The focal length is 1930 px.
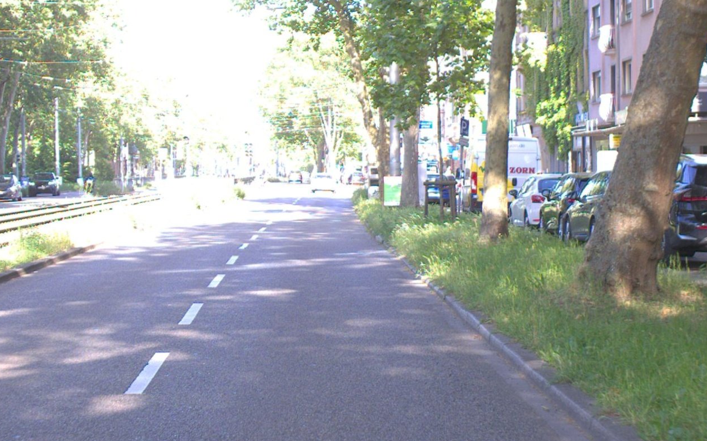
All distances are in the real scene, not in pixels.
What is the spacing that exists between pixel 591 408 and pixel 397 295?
11.4 meters

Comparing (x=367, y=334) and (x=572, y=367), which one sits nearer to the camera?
(x=572, y=367)

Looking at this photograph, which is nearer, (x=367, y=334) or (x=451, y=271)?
(x=367, y=334)

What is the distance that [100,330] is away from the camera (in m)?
18.1

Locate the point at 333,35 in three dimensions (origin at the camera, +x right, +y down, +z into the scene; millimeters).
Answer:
(-765, -7092, 74144)

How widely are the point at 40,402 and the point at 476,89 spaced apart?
29356 mm

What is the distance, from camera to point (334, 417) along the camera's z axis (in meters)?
11.9

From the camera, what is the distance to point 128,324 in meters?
18.8

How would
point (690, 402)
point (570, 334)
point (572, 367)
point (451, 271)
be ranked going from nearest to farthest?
1. point (690, 402)
2. point (572, 367)
3. point (570, 334)
4. point (451, 271)

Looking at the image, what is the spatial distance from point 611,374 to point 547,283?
8035mm

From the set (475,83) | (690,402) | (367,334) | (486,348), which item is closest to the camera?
(690,402)

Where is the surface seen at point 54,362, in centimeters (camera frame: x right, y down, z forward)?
(-234, 111, 1504)

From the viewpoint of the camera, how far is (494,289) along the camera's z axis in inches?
790

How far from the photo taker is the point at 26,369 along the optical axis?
14494 mm

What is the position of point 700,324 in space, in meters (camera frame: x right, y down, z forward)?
(2.83, 0.84, 15.76)

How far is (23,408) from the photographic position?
12.2m

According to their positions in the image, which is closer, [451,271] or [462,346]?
[462,346]

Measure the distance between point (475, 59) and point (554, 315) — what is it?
26.0 metres

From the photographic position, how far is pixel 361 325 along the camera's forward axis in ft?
61.9

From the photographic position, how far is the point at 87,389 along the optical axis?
13266 millimetres

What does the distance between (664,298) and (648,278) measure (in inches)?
13.3

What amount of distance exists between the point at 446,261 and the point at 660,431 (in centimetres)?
1627

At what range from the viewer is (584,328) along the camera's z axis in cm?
1518
